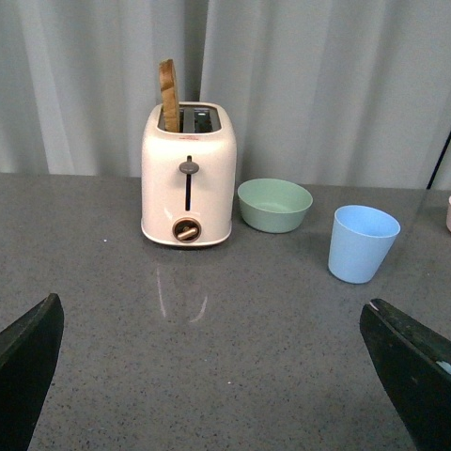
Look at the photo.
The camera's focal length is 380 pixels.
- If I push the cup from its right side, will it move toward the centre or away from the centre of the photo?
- Toward the centre.
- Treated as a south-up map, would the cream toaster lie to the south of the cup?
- Yes.
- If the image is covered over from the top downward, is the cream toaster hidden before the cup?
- Yes.
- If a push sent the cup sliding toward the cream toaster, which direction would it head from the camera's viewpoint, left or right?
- Left.
